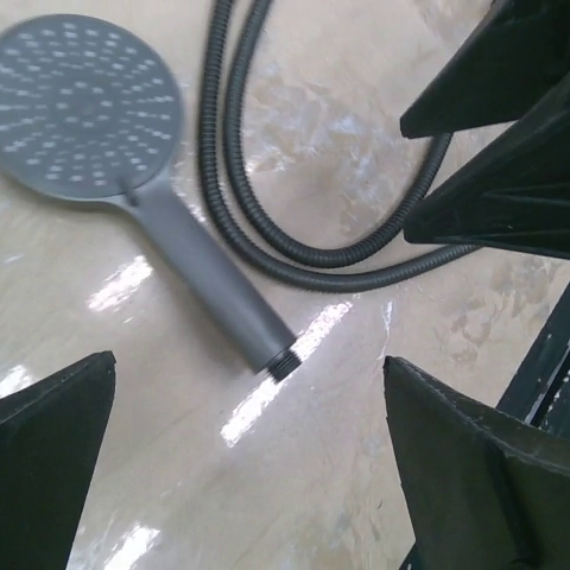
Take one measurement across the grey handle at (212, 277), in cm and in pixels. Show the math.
Actual span: about 2.9 cm
Edge pixels: (194, 292), (232, 262)
Span in the image = sqrt((232 - 194)^2 + (292 - 262)^2) = 48 px
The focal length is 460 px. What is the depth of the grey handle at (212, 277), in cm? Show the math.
Distance = focal length * actual span / span in the image = 460 * 2.9 / 48 = 27.8 cm
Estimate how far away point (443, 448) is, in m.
0.10
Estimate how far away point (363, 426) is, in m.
0.33
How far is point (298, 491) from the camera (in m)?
0.30
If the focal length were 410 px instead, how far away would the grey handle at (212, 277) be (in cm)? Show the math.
Distance = focal length * actual span / span in the image = 410 * 2.9 / 48 = 24.8 cm
